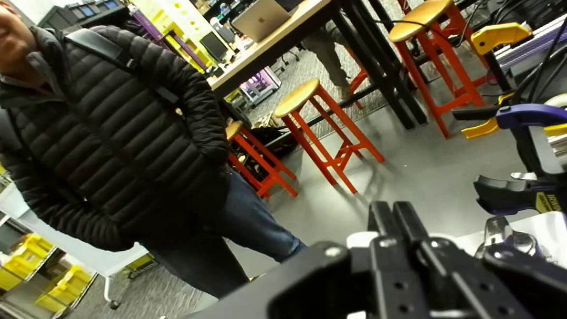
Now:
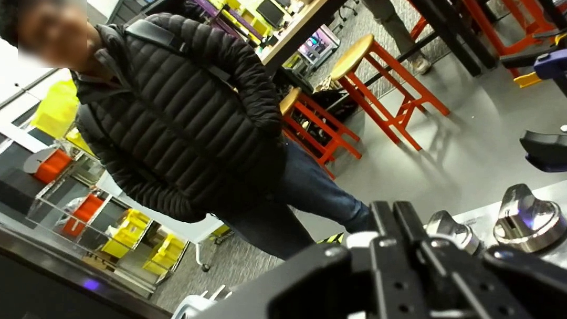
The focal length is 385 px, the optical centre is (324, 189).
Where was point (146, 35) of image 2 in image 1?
[91, 45]
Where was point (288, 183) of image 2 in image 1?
[229, 215]
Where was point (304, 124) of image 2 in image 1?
[241, 158]
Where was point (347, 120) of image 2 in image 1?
[284, 158]
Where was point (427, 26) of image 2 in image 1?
[366, 79]
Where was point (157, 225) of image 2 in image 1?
[61, 254]
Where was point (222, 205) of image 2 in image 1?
[154, 234]
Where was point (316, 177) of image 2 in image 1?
[257, 211]
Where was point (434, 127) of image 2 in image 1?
[370, 172]
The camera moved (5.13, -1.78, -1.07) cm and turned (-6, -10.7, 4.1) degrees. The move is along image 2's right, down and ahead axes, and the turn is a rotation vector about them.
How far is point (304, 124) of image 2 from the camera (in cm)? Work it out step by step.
Same point in image 1: (241, 158)
Lens distortion: small
Without the rotation = (241, 158) rotated by (6, 10.7, -4.1) degrees = (310, 121)
Shift in x = 310 − 304 = 6 px, too small to triangulate
Estimated depth ≈ 329.1 cm
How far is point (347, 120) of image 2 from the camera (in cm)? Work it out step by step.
Same point in image 1: (284, 158)
Lens distortion: small
Without the rotation = (284, 158) rotated by (6, 10.7, -4.1) degrees = (352, 117)
Shift in x = 352 − 347 = 5 px, too small to triangulate
Estimated depth ≈ 371.8 cm
